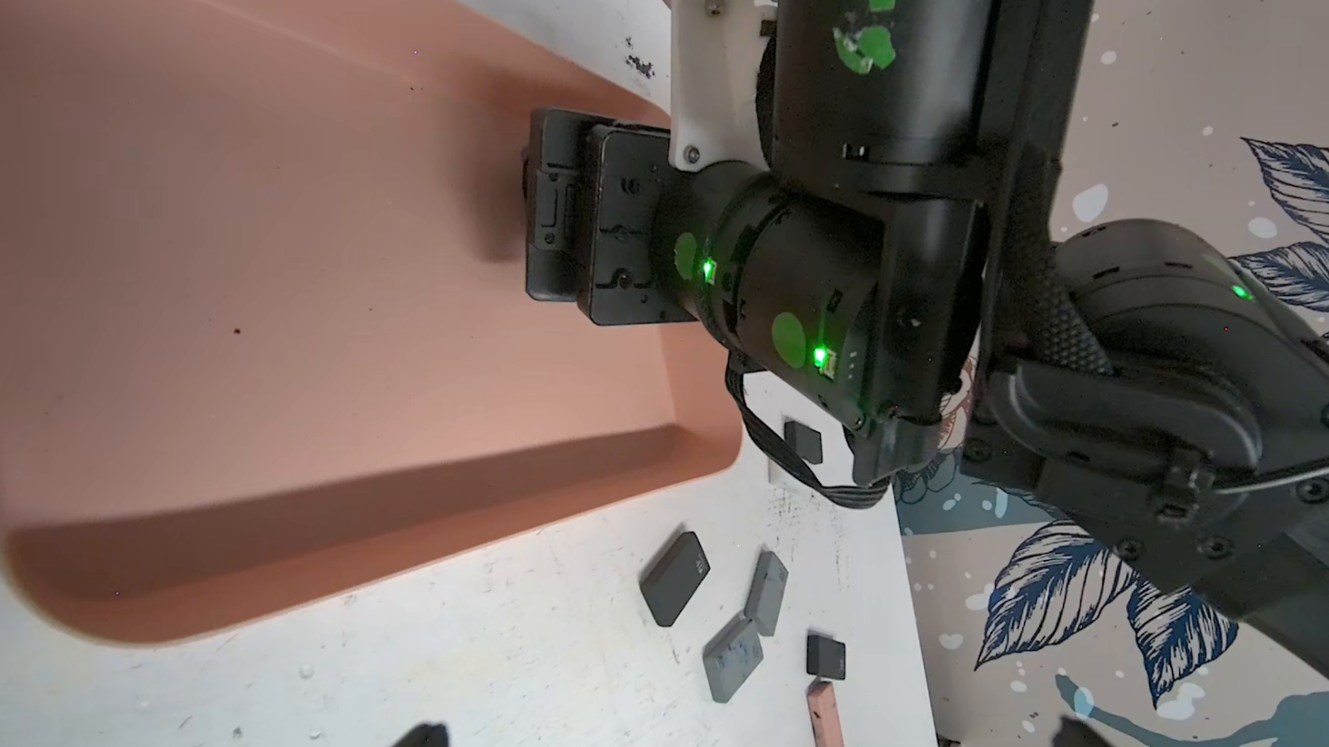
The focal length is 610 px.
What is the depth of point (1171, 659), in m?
0.567
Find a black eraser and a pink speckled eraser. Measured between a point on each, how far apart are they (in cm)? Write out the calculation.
Black eraser: pixel (673, 579), depth ~ 32.1 cm
Pink speckled eraser: pixel (824, 712), depth ~ 43.1 cm
Gap in the image plane ~ 15.0 cm
Depth gap = 43.1 - 32.1 = 11.0 cm
Distance = sqrt(gap in the image plane**2 + depth gap**2) = sqrt(15.0**2 + 11.0**2) = 18.6 cm
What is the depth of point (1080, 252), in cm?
16.7
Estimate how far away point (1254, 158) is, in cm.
52.7
